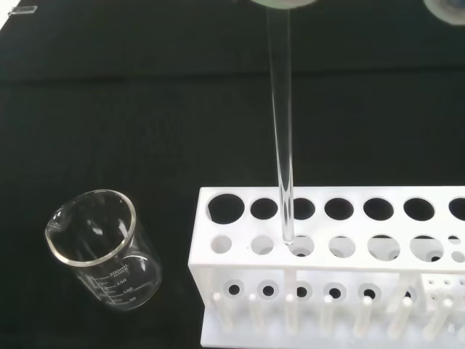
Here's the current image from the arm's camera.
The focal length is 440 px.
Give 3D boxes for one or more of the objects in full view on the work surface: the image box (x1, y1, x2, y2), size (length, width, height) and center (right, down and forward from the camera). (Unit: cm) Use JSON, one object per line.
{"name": "glass beaker", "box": [45, 190, 162, 310], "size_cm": [6.8, 6.6, 9.6], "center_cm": [-10.4, 6.9, 38.4]}

